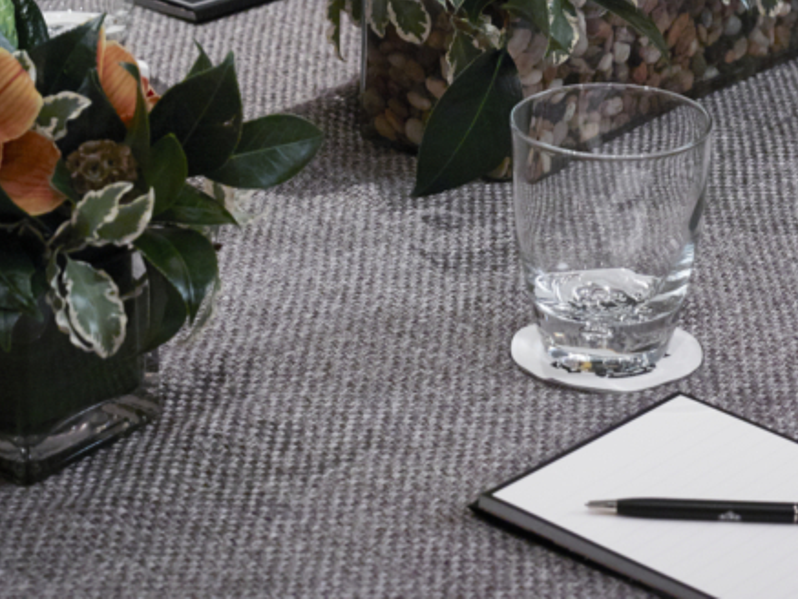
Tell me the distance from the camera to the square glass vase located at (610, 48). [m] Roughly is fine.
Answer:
Roughly 1.8 meters from the viewpoint.
